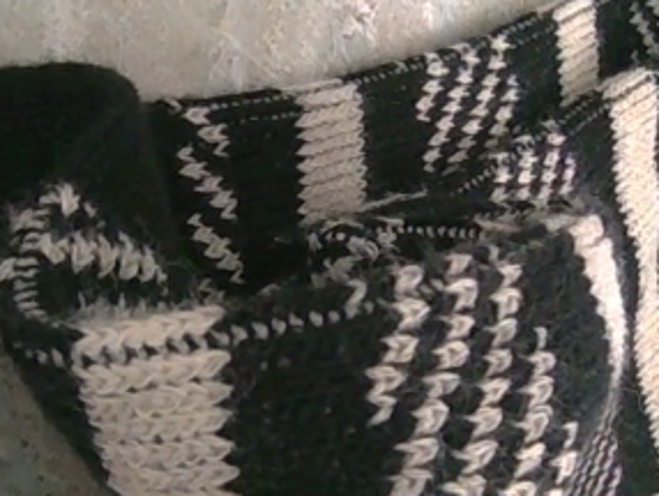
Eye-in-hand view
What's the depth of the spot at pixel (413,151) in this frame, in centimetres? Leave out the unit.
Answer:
12.1
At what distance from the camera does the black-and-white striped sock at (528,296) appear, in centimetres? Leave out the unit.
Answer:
7.1
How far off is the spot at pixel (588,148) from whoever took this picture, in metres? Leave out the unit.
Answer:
0.134
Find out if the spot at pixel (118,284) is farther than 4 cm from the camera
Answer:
yes
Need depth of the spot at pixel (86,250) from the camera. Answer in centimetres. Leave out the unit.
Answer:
7.8
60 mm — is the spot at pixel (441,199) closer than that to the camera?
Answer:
no
